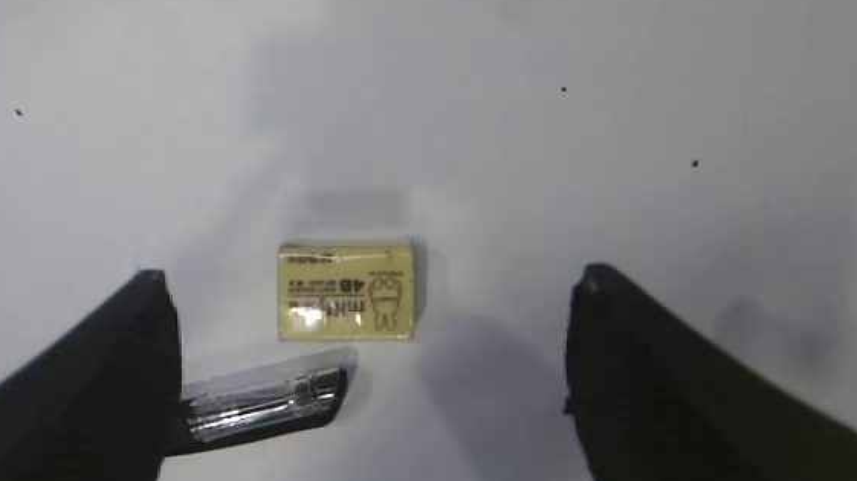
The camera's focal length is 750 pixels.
Wrist-cam up/down from the gripper's centerline toward the pale yellow eraser: down
the pale yellow eraser along-axis offset from the gripper tips: 1.7 inches
